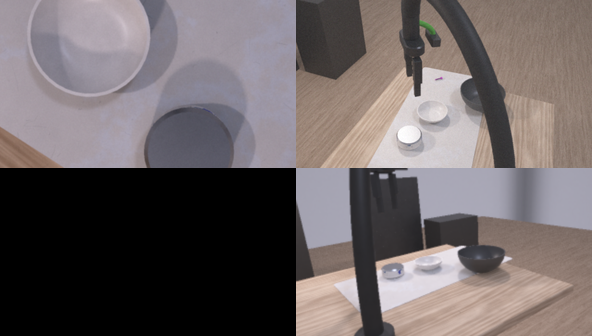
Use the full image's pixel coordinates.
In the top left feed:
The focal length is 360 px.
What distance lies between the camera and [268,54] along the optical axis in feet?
1.184

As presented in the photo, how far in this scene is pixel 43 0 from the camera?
1.147 feet

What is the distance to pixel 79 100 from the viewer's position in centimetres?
37.9

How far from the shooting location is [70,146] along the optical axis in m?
0.382

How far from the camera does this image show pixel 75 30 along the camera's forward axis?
37.4 centimetres

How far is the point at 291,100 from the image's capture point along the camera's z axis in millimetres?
360
